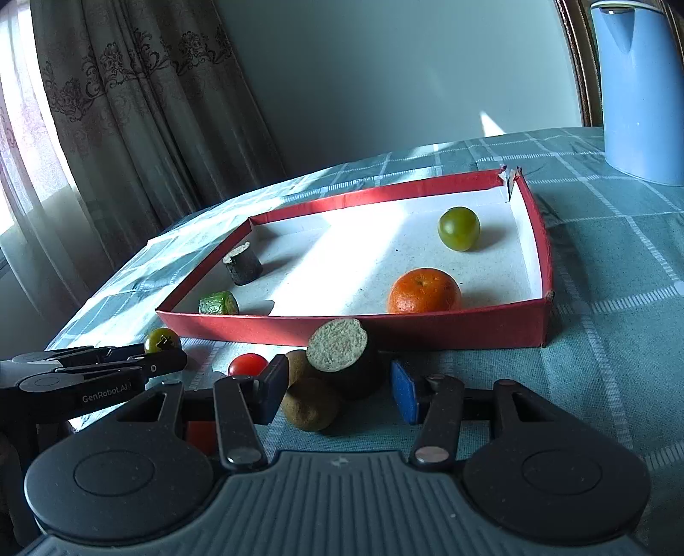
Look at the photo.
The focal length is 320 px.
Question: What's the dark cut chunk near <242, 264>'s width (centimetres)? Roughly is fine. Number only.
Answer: 3

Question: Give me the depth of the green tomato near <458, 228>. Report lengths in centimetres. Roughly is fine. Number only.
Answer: 23

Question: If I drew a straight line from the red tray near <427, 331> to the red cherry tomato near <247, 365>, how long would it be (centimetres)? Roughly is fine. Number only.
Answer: 11

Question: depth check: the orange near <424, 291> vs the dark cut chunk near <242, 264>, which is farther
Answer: dark cut chunk

